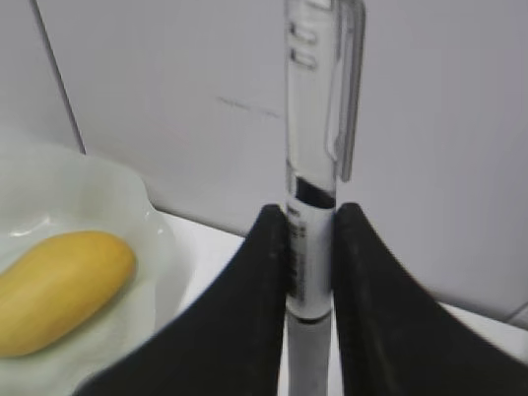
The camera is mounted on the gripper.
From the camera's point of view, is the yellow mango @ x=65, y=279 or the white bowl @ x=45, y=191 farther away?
the white bowl

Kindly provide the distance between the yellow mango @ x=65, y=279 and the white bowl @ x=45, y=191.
4.0 in

